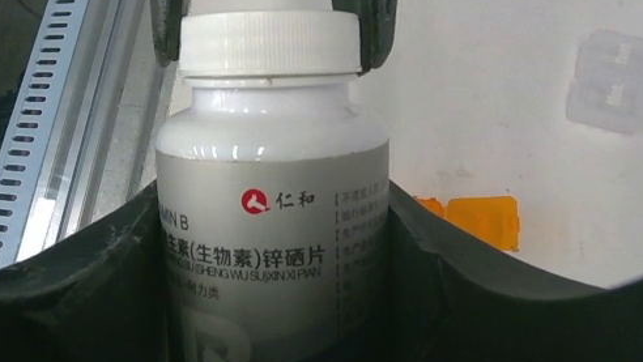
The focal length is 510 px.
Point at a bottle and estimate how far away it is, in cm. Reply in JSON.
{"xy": [273, 166], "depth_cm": 8.9}
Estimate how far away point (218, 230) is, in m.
0.092
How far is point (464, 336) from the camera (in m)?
0.069
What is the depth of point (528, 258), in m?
0.294
